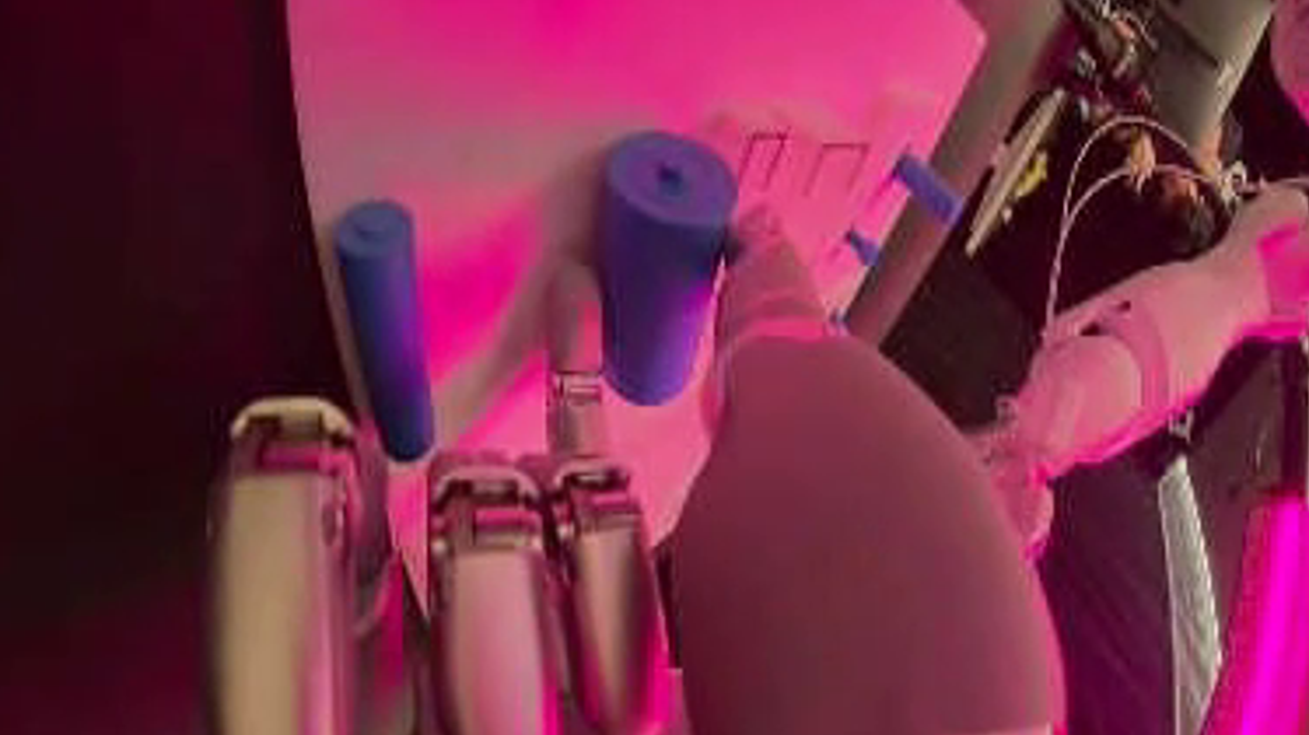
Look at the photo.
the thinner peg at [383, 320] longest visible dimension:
4.9 cm.
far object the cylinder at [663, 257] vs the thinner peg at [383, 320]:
The cylinder.
